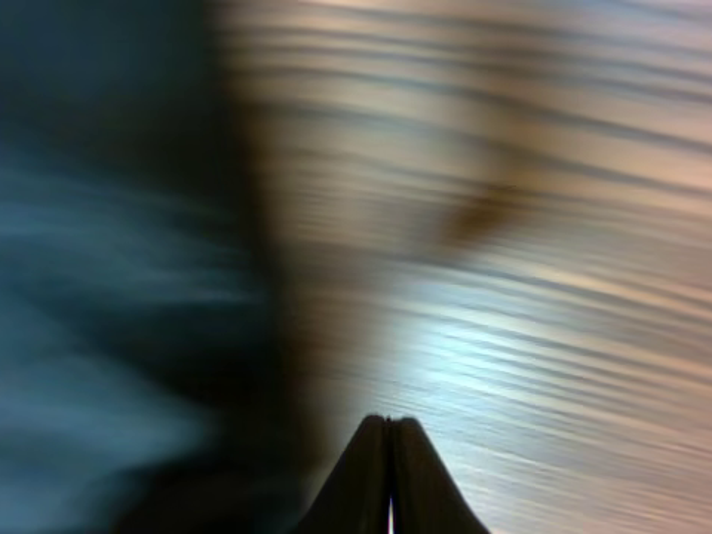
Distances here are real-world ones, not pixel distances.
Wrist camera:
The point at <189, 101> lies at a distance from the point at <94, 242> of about 5cm.
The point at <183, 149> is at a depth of 12cm.
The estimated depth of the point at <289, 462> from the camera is 16cm.
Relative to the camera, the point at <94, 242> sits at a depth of 14cm.
